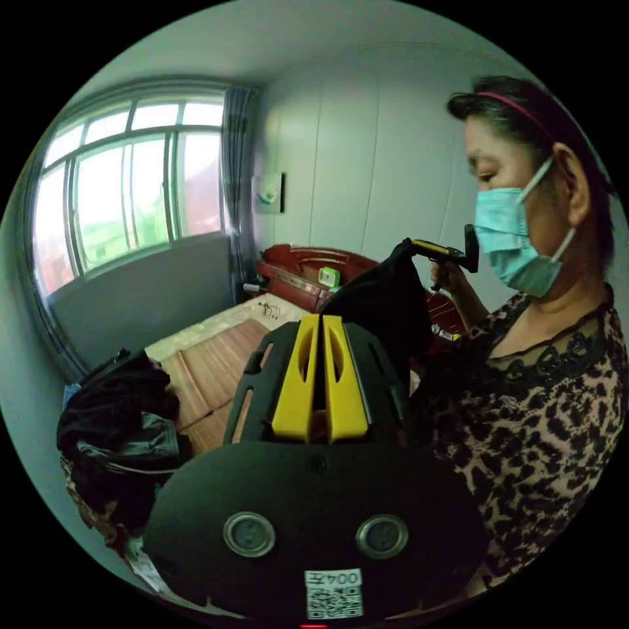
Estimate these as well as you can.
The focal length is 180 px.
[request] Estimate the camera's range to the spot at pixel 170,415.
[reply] 86.1 cm.
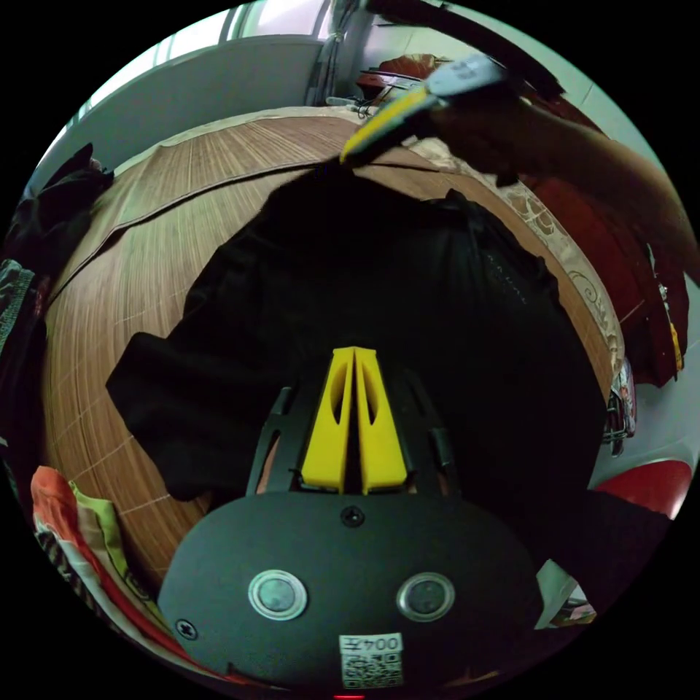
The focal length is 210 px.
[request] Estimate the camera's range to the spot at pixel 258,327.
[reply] 16.0 cm.
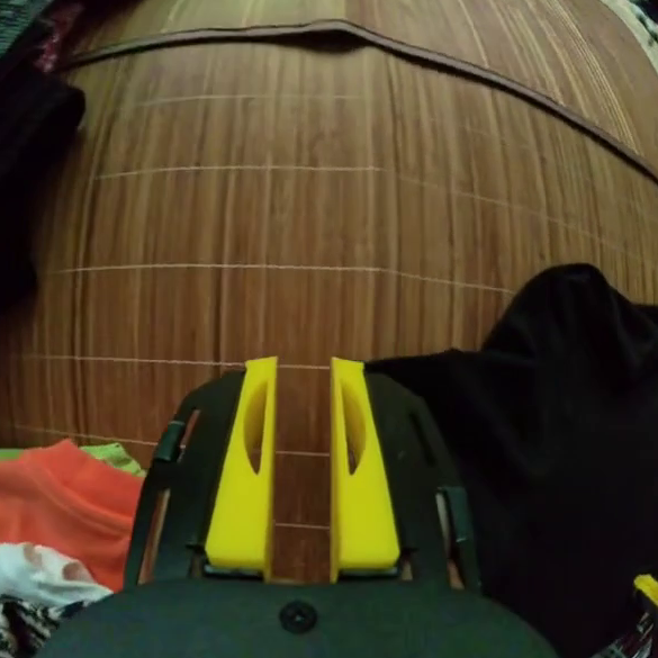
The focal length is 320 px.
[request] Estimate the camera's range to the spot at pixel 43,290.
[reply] 17.0 cm.
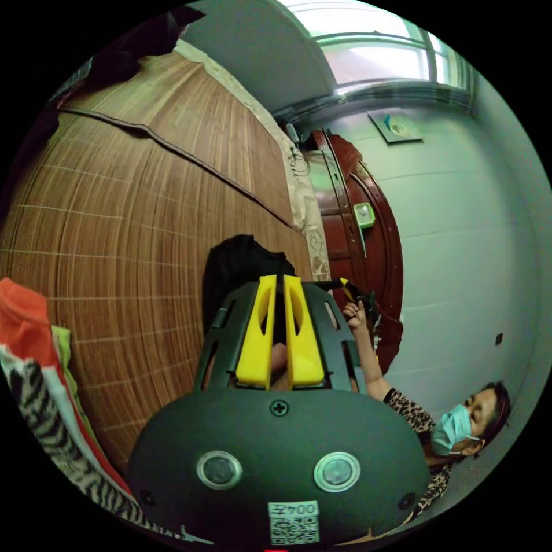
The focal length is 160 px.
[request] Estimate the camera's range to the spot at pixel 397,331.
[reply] 103.7 cm.
